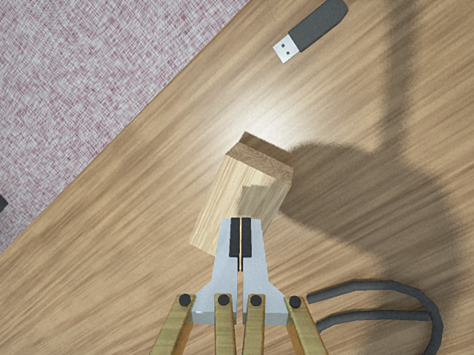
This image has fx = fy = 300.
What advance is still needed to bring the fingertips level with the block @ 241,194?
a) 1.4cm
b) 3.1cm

b) 3.1cm

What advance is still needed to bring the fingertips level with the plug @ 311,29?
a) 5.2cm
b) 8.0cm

b) 8.0cm

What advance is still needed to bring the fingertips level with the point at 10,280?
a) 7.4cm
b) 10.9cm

a) 7.4cm

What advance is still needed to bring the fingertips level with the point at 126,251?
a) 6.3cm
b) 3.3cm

a) 6.3cm

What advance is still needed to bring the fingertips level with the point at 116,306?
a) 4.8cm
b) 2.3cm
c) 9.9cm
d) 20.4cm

a) 4.8cm

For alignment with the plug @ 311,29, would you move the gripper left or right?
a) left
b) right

b) right

